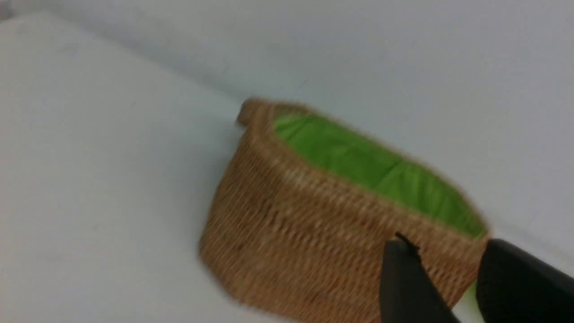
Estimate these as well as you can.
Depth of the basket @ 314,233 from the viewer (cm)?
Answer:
32.4 cm
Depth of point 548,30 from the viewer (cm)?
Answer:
57.1 cm
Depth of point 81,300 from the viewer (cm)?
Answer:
28.2 cm
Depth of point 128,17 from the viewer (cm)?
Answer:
65.8 cm
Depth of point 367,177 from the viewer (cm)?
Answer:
48.7 cm
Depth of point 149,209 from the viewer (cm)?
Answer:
39.5 cm
